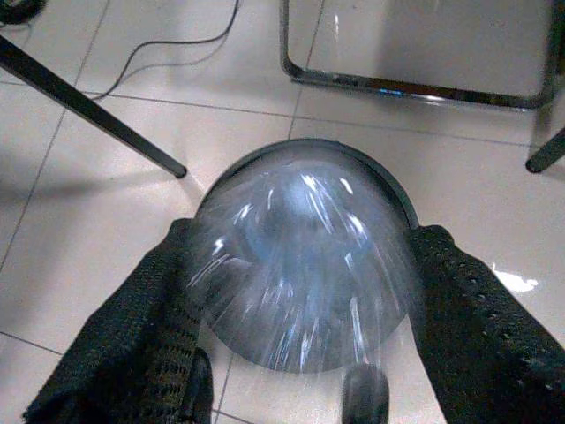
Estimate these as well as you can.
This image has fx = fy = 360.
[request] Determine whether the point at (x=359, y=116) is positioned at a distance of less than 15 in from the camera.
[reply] No
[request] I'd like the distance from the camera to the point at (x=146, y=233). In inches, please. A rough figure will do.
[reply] 29 in
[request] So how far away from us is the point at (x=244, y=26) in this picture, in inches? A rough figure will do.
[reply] 31 in
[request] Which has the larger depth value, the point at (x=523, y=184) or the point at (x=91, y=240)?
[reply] The point at (x=91, y=240)
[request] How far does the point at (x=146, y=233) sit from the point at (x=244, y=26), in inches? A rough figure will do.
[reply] 20 in
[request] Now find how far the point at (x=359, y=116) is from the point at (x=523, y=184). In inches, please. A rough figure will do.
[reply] 12 in
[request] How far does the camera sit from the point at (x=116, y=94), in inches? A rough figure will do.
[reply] 33 in
